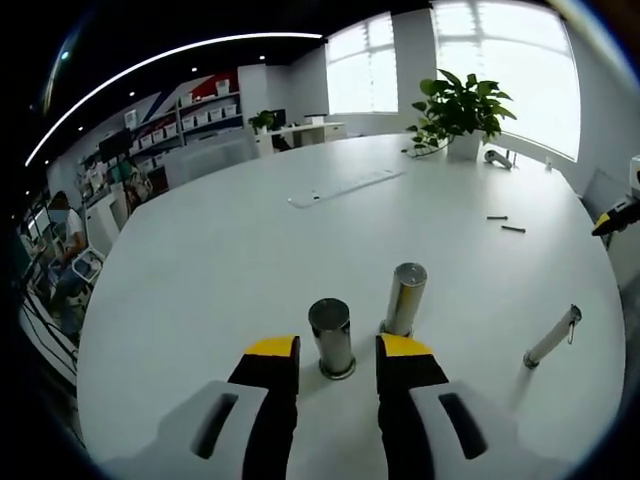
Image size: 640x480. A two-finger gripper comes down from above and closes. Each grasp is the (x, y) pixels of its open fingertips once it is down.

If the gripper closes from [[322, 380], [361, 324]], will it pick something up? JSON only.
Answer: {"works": true}

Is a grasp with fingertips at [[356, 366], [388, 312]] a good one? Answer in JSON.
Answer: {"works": false, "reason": "blocked"}

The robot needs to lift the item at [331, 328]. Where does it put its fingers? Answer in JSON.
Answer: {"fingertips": [[298, 348], [367, 338]]}

